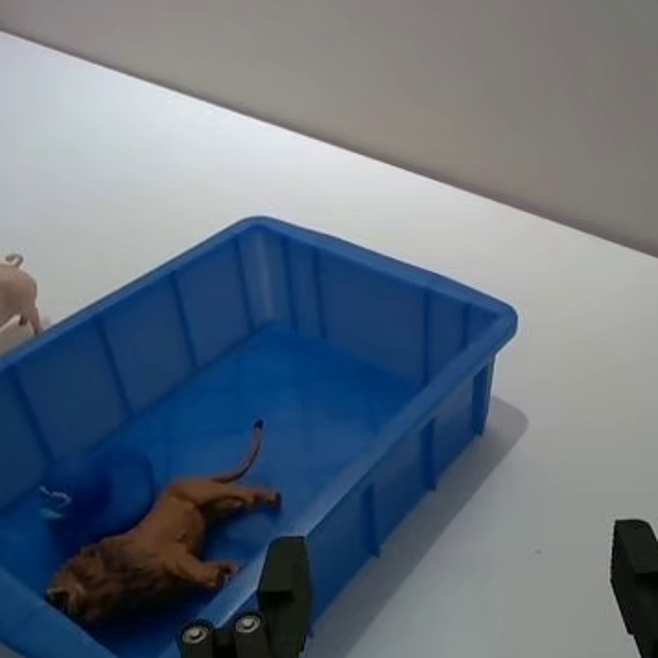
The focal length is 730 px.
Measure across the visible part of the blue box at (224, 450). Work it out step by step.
Physical size ≈ 18.0 cm
Opposite edges: (79, 311), (353, 574)
Size in the image = √((353 − 79)² + (574 − 311)²) = 380 px
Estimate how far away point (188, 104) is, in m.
0.75
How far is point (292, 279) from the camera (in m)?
0.43
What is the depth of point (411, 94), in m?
0.61
